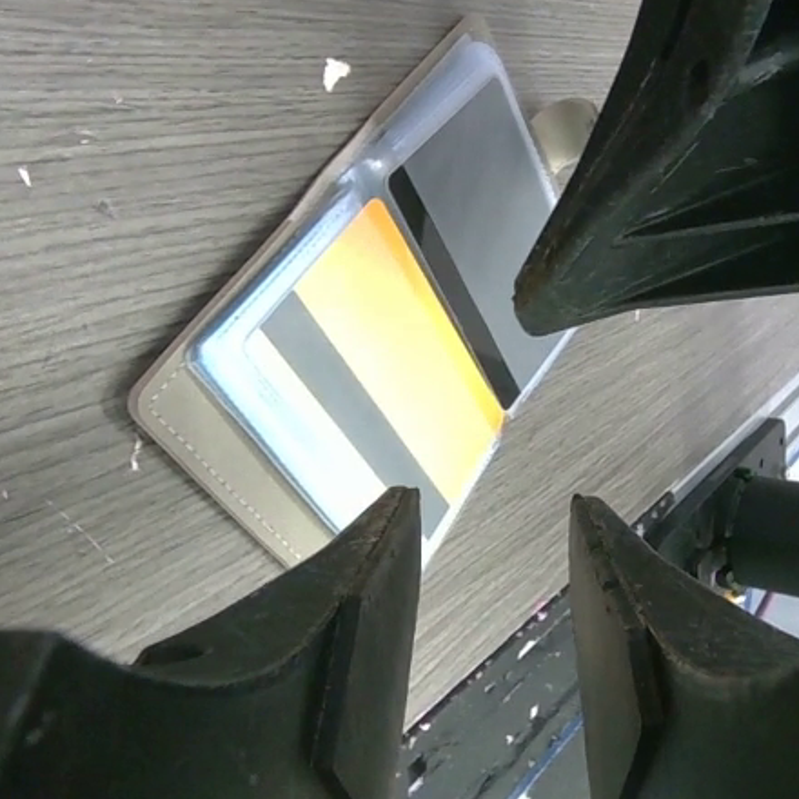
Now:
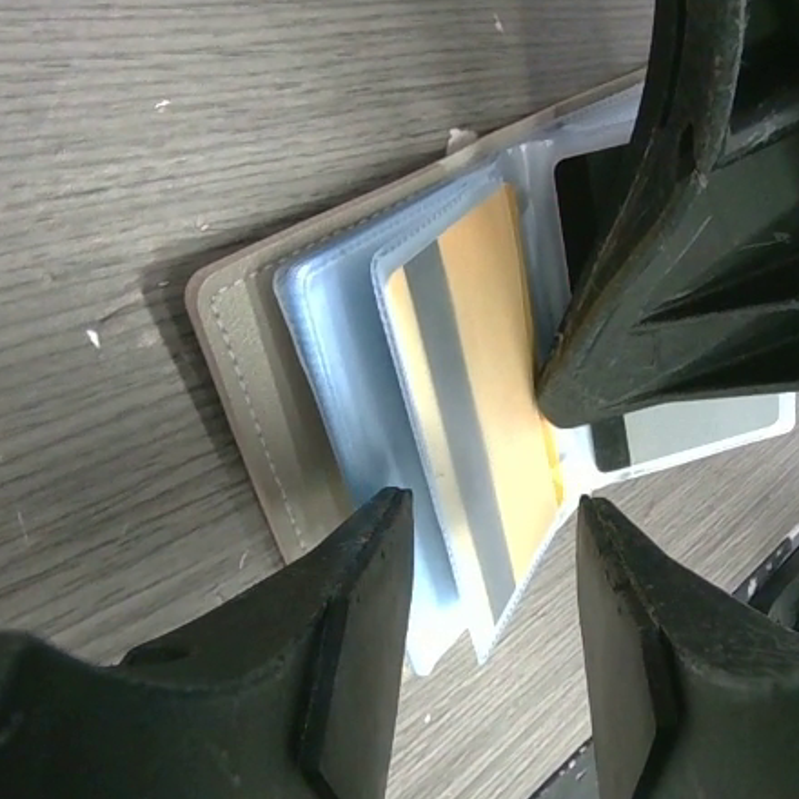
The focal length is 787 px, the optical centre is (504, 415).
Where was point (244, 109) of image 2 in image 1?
[150, 10]
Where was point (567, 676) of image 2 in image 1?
[468, 582]
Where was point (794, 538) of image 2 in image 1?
[676, 492]
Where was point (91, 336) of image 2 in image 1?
[23, 174]
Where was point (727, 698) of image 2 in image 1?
on the gripper
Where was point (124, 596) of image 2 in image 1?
[51, 413]
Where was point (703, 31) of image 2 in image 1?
moved
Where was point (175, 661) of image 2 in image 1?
on the gripper
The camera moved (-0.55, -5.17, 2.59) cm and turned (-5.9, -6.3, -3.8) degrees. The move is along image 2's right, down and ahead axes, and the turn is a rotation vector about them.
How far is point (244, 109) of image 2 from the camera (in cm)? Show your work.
Match in image 1: (150, 10)
Lens distortion: small
With the camera's turn undone = (150, 10) rotated by (5.9, 6.3, 3.8) degrees = (262, -100)
Disparity in y = -100 − 109 = -209 px
Pixels from centre = -100 − 415 = -515 px
Depth = (focal length × move down − pixels from centre × move ahead) / disparity = (787 × (-5.17) − (-515) × 2.59) / (-209) = (-4068.79 − (-1333.85)) / (-209) = -2734.94 / (-209) = 13.1 cm
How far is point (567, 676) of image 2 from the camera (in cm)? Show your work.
Match in image 1: (468, 582)
Lens distortion: small
With the camera's turn undone = (468, 582) rotated by (5.9, 6.3, 3.8) degrees = (546, 499)
Disparity in y = 499 − 676 = -177 px
Pixels from centre = 499 − 415 = 84 px
Depth = (focal length × move down − pixels from centre × move ahead) / disparity = (787 × (-5.17) − 84 × 2.59) / (-177) = (-4068.79 − 217.56) / (-177) = -4286.35 / (-177) = 24.2 cm
